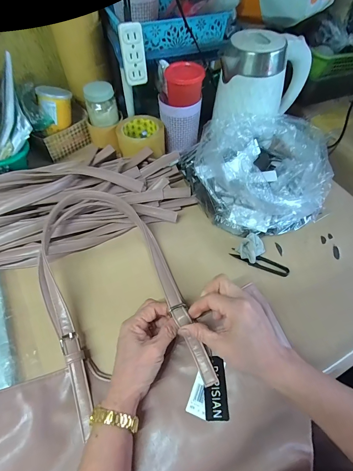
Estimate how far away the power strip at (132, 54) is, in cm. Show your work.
Edges: (128, 22), (138, 85)
Actual span ≈ 12.0 cm
Apparent span = √((138 - 128)² + (85 - 22)²) = 64 px
Focal length ≈ 270 px
Distance = focal length · actual span / apparent span = 270 · 12.0 / 64 = 50.6 cm
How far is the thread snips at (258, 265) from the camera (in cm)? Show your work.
Edges: (230, 253), (289, 274)
Actual span ≈ 10.7 cm
Apparent span = √((289 - 230)² + (274 - 253)²) = 63 px
Distance = focal length · actual span / apparent span = 270 · 10.7 / 63 = 45.9 cm
